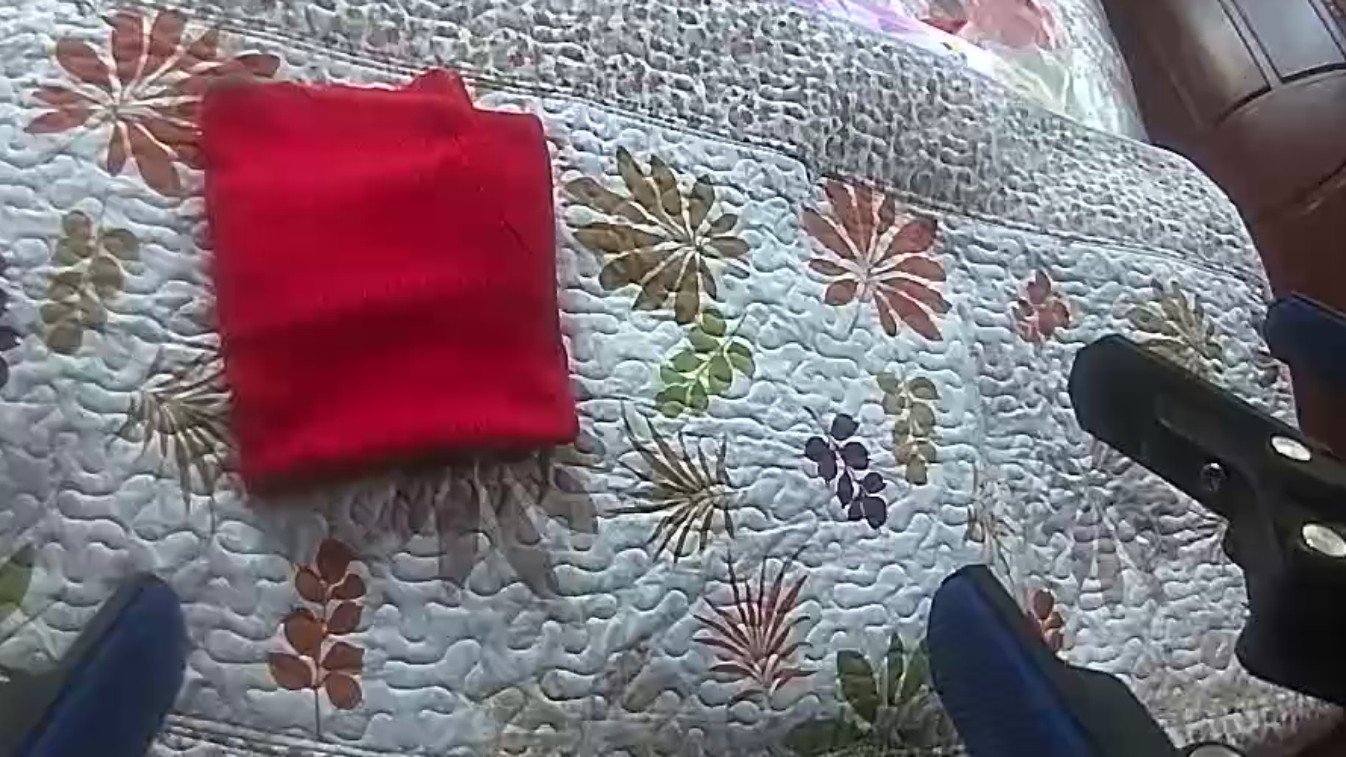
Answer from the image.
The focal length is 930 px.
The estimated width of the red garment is twenty-two centimetres.
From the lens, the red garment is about fifty-six centimetres away.
